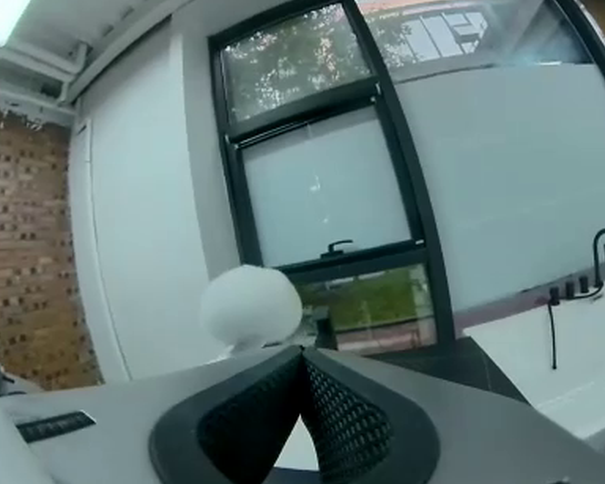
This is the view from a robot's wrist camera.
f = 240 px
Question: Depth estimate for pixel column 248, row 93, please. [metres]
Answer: 1.549 metres

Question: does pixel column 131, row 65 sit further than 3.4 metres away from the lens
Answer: no

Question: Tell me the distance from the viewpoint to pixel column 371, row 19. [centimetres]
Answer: 131.0 centimetres

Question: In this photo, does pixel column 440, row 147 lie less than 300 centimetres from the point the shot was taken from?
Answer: yes

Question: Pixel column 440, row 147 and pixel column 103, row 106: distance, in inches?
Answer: 108.0 inches

